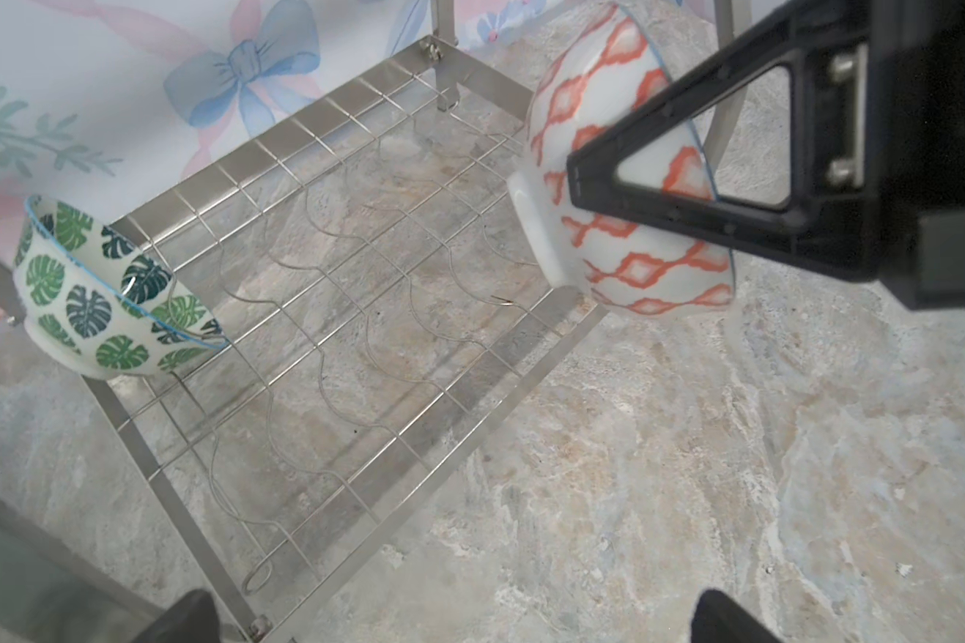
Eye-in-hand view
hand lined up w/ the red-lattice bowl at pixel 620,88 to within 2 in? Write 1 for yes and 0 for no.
0
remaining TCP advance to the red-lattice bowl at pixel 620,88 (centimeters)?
about 10.4 cm
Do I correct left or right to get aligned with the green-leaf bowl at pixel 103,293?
left
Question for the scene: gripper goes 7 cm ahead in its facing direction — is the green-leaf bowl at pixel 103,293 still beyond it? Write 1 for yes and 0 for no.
1
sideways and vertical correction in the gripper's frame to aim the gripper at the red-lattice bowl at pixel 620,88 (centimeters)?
right 5.1 cm, up 8.2 cm
